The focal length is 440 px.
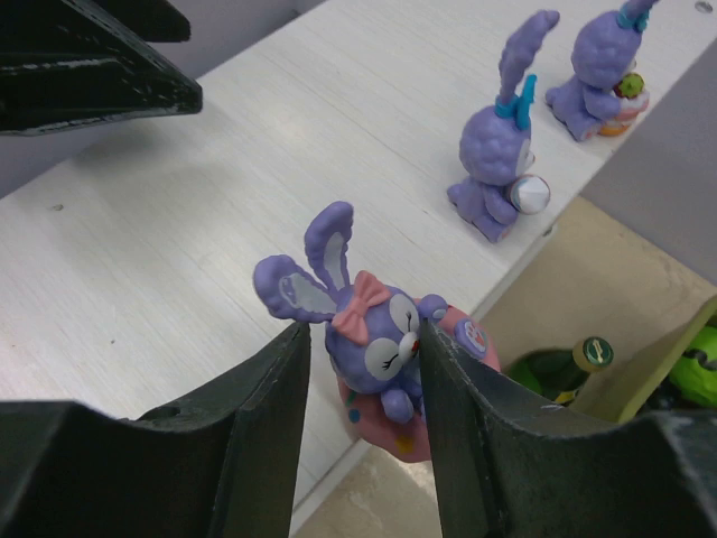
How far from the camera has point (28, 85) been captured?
0.540 ft

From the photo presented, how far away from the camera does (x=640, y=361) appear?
0.45 metres

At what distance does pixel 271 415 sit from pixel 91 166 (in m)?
0.20

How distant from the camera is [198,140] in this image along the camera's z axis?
229 millimetres

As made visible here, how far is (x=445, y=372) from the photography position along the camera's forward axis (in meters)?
0.10

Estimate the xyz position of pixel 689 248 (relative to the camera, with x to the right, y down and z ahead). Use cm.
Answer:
(43.4, -3.7, 58.7)

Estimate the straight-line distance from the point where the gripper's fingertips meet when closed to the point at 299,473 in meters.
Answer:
0.06

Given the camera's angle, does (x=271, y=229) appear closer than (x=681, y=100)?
Yes

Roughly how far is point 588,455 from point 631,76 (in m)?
0.24

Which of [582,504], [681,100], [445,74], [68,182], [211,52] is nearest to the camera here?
[582,504]

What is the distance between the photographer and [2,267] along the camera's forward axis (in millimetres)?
193

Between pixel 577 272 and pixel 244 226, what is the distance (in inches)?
20.54

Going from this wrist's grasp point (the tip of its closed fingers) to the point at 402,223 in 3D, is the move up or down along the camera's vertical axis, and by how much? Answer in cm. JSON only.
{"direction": "up", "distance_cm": 4.3}

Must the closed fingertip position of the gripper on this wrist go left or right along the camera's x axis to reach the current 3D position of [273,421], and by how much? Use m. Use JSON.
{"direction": "left", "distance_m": 0.018}

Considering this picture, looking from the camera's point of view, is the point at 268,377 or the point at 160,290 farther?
the point at 160,290

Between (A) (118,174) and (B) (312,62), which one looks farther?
(B) (312,62)

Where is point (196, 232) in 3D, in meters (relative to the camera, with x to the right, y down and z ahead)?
(-0.080, -0.020, 0.205)

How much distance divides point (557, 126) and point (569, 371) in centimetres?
22.8

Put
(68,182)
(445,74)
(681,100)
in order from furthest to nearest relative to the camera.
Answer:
(681,100) > (445,74) > (68,182)

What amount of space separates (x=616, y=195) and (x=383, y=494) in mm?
501

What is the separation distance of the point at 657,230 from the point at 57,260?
0.68 m

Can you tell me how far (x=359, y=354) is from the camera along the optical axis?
0.13 meters

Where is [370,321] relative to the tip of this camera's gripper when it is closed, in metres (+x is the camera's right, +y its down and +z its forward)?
(0.002, -0.004, -0.014)

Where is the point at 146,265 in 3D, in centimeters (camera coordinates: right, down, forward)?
(-9.9, -0.5, 19.7)

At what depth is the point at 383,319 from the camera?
5.41 inches

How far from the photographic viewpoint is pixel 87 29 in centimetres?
16.3

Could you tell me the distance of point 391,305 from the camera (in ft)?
0.46
